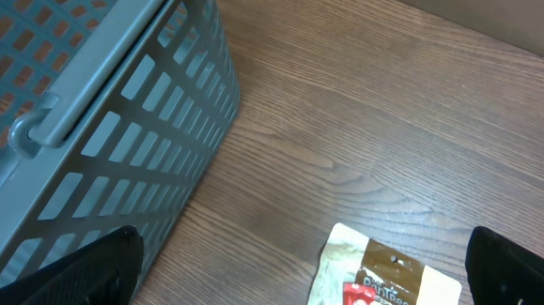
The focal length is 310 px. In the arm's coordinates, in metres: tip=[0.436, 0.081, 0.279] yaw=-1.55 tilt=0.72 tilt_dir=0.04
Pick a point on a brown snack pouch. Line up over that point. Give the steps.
Brown snack pouch: at (361, 262)
Going straight down, the gripper lands at: (304, 226)
Error right in the picture ≈ 0.064 m
Error up in the picture ≈ -0.038 m
Picture right, in the arm's axes = (cos(yaw), sin(yaw)) = (cos(-1.55), sin(-1.55)) = (0.021, -1.000)
Picture up, in the arm's axes = (-sin(yaw), cos(yaw)) = (1.000, 0.021)
Move = error right × picture right + error up × picture up = 0.064 × (0.021, -1.000) + (-0.038) × (1.000, 0.021) = (-0.037, -0.065) m
Goal = tip + move = (0.436, 0.081) + (-0.037, -0.065) = (0.399, 0.016) m
Length of the move = √((-0.037)² + (-0.065)²) = 0.075 m
Lined up before the move (within 0.02 m)? 0.075 ≥ 0.02, so no
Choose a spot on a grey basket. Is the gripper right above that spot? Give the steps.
Grey basket: at (116, 137)
Going straight down, the gripper lands at: (304, 226)
Error right in the picture ≈ -0.113 m
Error up in the picture ≈ 0.055 m
Picture right, in the arm's axes = (cos(yaw), sin(yaw)) = (cos(-1.55), sin(-1.55)) = (0.021, -1.000)
Picture up, in the arm's axes = (-sin(yaw), cos(yaw)) = (1.000, 0.021)
Move = error right × picture right + error up × picture up = -0.113 × (0.021, -1.000) + 0.055 × (1.000, 0.021) = (0.053, 0.114) m
Goal = tip + move = (0.436, 0.081) + (0.053, 0.114) = (0.489, 0.195) m
Length of the move = √(0.053² + 0.114²) = 0.126 m
Lined up (within 0.02 m)? 0.126 ≥ 0.02, so no
